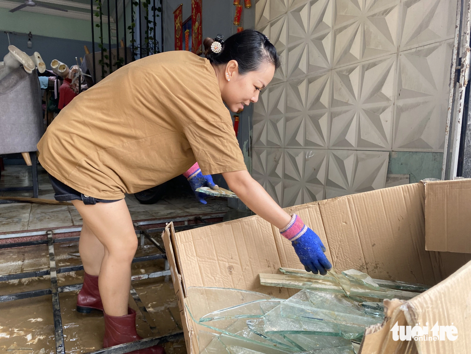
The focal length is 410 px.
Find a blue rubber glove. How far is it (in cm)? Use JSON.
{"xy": [307, 246], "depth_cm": 125.3}
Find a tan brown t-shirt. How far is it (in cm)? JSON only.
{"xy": [142, 128], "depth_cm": 136.0}
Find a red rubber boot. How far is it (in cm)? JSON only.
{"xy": [89, 295], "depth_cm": 176.6}
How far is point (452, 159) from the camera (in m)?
1.773
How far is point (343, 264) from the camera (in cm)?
153.3
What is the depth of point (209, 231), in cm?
136.7
